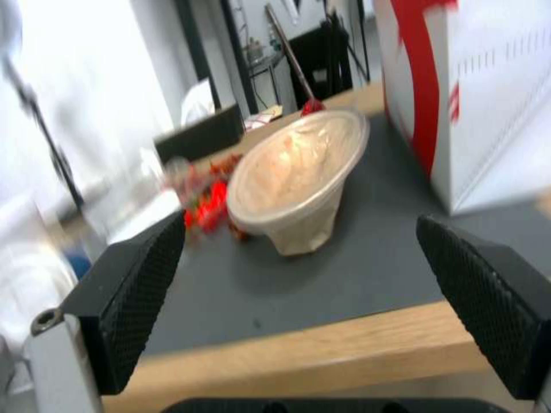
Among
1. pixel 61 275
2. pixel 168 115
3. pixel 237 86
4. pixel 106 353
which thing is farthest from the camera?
pixel 237 86

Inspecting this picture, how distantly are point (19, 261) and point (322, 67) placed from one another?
249.0cm

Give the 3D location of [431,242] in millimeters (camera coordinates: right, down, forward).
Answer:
(61, 11, 108)

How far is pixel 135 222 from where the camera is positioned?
0.459 meters

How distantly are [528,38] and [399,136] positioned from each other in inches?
8.75

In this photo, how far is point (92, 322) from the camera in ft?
0.227

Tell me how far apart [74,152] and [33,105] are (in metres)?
0.189

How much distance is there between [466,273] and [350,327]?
0.422 feet

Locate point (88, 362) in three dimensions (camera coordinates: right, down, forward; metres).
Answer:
(-0.045, 0.028, 0.066)

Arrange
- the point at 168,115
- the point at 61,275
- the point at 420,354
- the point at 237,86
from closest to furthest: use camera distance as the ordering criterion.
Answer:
the point at 420,354, the point at 61,275, the point at 168,115, the point at 237,86

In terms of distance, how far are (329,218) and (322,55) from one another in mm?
2427

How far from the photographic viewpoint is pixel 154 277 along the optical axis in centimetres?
9.5

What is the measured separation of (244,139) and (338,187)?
0.568 meters

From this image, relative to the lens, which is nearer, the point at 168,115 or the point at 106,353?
the point at 106,353

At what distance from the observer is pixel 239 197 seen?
294mm

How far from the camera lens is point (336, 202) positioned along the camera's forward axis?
0.866ft

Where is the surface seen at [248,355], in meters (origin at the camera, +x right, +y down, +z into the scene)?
(-0.023, 0.091, 0.224)

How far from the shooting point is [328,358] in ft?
0.641

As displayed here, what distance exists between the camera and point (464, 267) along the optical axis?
89mm

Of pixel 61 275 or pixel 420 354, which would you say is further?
pixel 61 275

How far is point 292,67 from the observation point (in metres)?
2.621

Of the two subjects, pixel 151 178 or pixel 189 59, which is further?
pixel 189 59

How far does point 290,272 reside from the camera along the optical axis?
0.280 meters
